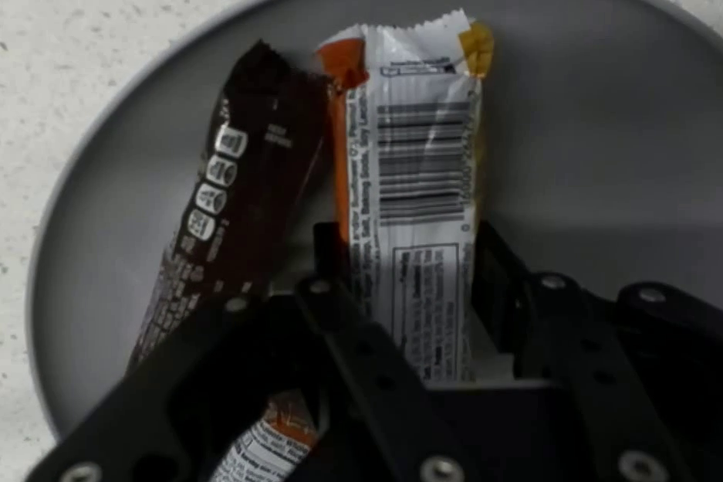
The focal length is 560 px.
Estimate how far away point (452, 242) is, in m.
0.15
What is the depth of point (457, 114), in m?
0.14
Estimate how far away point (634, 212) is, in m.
0.19
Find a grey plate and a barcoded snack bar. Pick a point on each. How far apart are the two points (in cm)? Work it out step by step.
Grey plate: pixel (637, 120), depth ≈ 17.2 cm
Barcoded snack bar: pixel (407, 73), depth ≈ 14.0 cm
Gap in the image plane ≈ 7.6 cm
Depth gap = 17.2 - 14.0 = 3.2 cm
Straight-line distance = √(gap in the image plane² + depth gap²) = √(7.6² + 3.2²) = 8.2 cm
